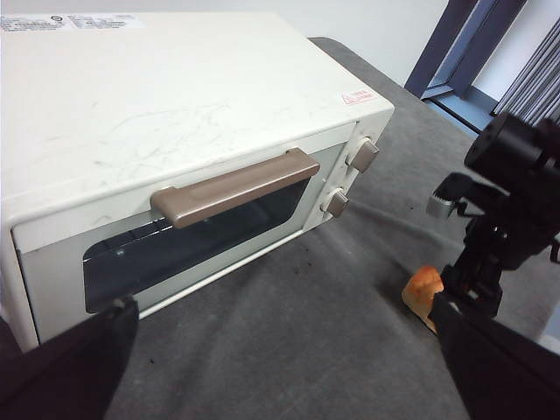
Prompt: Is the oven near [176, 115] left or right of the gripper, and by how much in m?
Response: left by 0.080 m

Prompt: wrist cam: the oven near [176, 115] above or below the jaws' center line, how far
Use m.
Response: up by 0.035 m

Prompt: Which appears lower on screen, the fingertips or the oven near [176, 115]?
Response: the fingertips

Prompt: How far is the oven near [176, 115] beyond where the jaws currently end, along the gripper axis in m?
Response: 0.187 m

